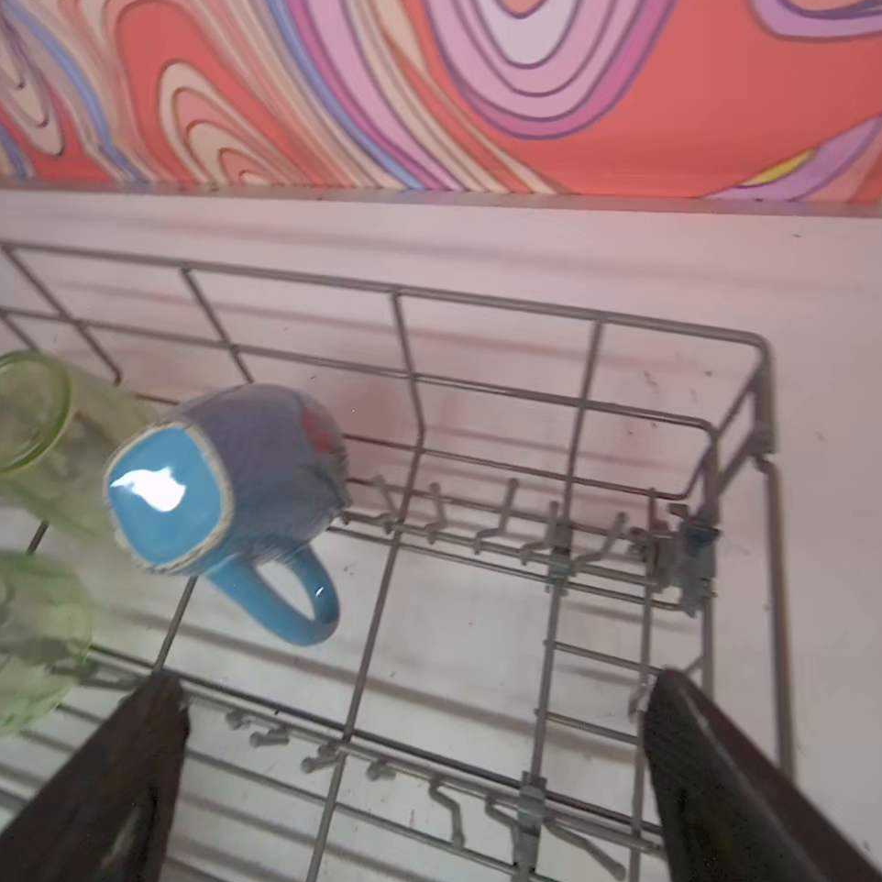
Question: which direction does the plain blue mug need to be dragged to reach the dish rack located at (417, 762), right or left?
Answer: right

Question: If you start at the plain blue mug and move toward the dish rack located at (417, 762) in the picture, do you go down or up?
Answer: down

